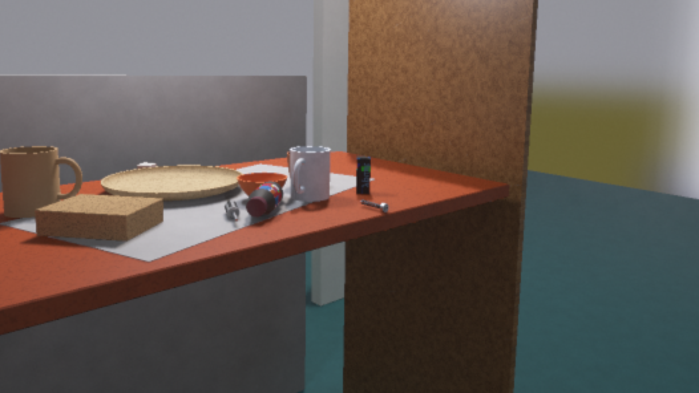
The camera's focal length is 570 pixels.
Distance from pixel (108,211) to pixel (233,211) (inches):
6.9 in
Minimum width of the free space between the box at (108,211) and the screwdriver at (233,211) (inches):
3.6 in
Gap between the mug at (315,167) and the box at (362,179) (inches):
2.1 in
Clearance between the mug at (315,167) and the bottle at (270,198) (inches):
0.8 in
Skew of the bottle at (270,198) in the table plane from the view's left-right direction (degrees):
84 deg
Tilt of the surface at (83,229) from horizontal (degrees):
90 deg
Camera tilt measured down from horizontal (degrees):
14 deg
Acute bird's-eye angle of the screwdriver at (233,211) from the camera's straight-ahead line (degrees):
17 deg
